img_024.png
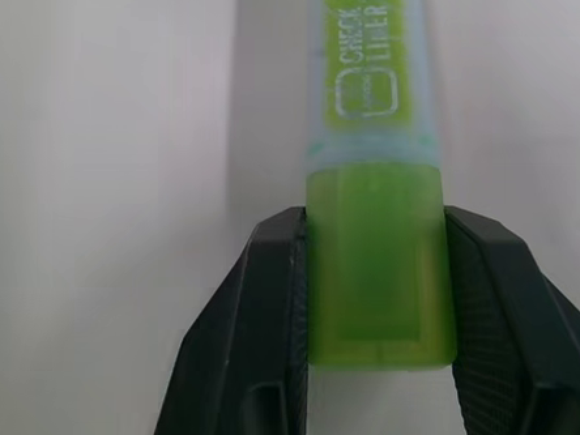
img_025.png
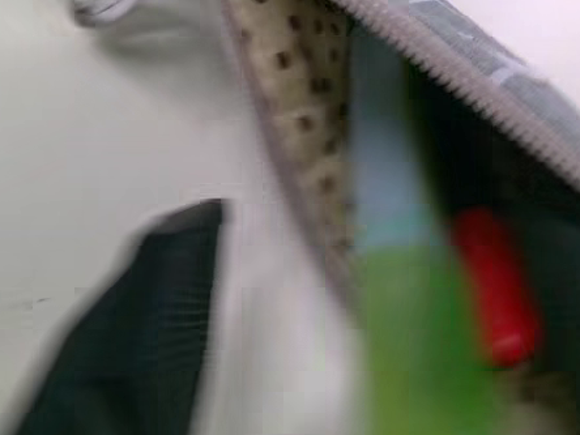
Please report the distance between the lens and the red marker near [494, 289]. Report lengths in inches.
4 in
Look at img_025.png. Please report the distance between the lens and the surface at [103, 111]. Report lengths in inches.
5 in
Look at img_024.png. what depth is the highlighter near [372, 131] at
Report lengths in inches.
3 in
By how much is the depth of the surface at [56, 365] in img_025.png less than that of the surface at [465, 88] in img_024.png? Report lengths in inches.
2 in
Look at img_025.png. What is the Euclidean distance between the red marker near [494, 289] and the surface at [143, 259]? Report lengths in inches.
2 in
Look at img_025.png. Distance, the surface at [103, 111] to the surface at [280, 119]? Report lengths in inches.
2 in
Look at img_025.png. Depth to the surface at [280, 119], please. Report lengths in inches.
5 in
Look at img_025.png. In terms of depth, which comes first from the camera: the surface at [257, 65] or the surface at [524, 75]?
The surface at [524, 75]
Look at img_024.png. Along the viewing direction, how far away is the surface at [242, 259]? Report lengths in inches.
3 in
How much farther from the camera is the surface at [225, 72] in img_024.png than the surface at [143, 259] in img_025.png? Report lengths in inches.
2 in
